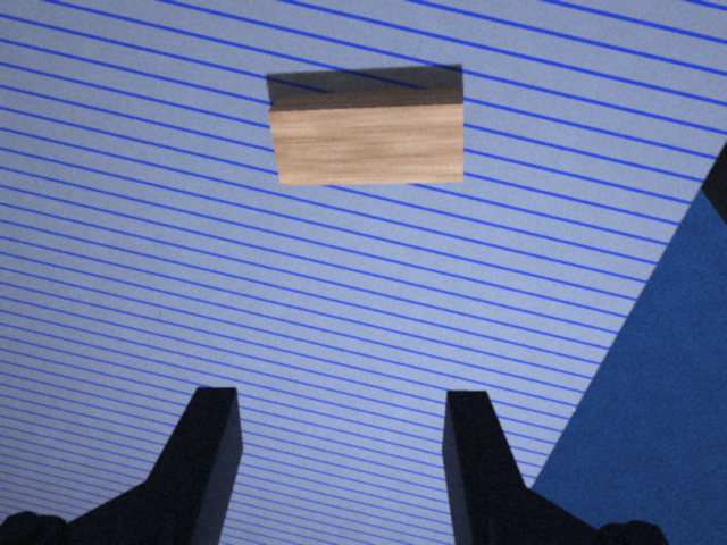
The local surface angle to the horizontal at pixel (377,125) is 0 deg.
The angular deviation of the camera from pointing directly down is 34 deg.
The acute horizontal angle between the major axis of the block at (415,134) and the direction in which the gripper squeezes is 5 deg.
